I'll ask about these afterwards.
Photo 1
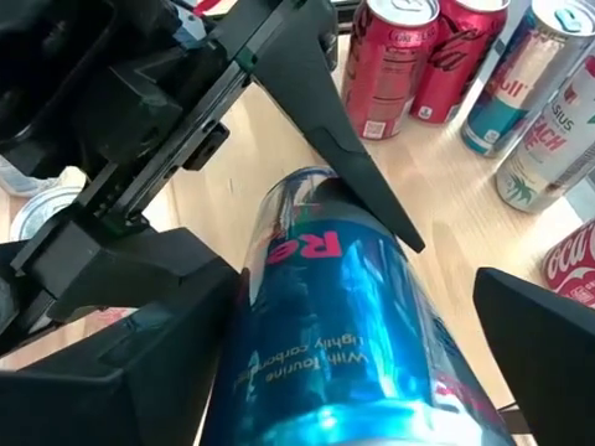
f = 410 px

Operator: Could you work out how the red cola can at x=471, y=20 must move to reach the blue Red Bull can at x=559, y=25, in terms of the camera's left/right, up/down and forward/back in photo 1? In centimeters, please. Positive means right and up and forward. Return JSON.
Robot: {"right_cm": 5.4, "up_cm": -1.3, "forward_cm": -2.1}
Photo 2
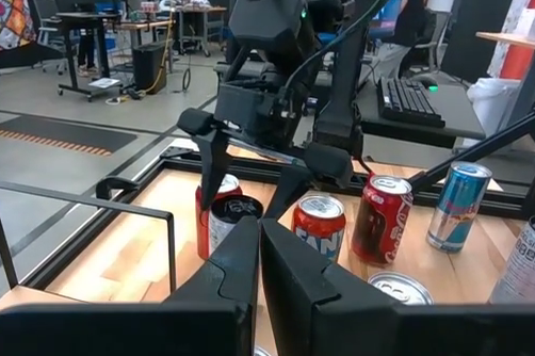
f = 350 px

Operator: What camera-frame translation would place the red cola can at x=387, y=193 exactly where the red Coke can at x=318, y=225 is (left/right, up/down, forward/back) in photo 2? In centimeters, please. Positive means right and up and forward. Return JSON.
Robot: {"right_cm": -10.7, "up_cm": -3.4, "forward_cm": -5.5}
